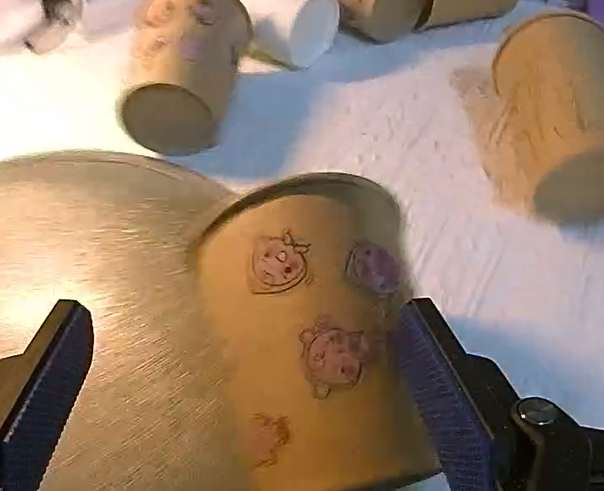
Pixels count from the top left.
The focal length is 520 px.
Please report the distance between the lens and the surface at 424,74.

roughly 31.0 centimeters

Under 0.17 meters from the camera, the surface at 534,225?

no

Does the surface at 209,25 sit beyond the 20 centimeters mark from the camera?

yes

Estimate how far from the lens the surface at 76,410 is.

roughly 17.9 centimeters

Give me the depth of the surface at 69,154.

roughly 27.7 centimeters

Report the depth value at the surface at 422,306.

roughly 11.5 centimeters

